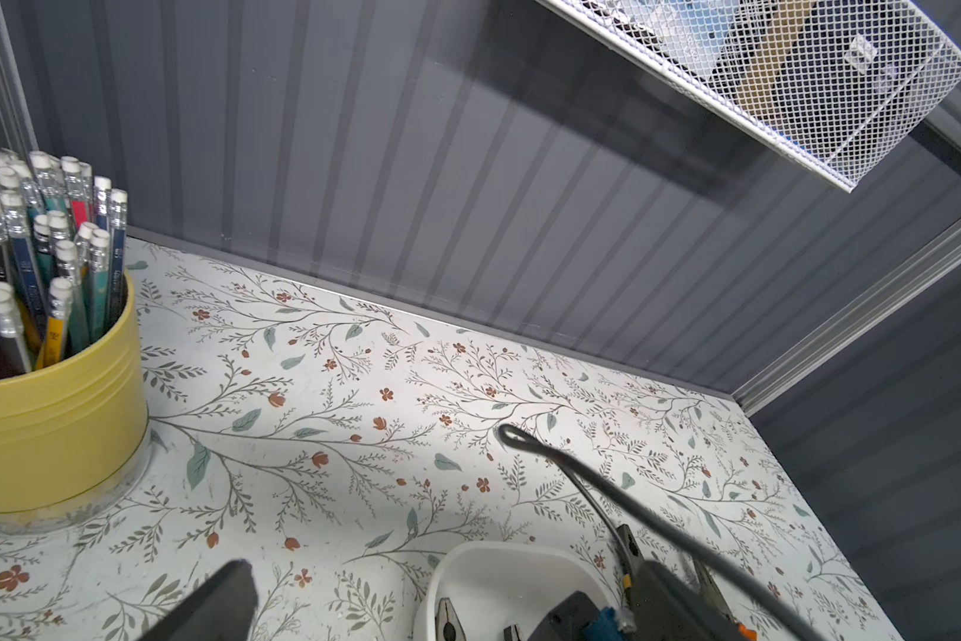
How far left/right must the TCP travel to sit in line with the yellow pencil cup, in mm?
Left: 211 millimetres
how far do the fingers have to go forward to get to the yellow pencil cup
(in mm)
About 99 millimetres
